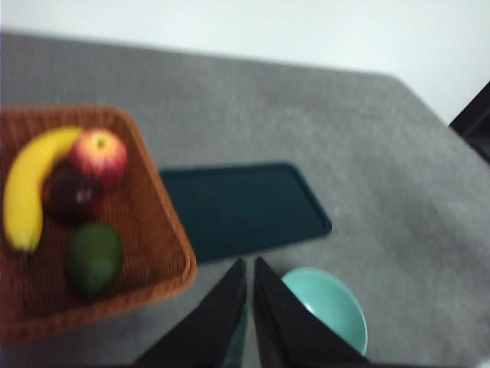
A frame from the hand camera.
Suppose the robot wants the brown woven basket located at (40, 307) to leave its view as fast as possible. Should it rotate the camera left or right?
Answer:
Right.
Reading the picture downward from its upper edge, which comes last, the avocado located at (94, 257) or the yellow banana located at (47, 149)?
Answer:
The avocado.
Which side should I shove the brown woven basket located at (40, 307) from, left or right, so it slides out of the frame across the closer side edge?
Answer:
Right.
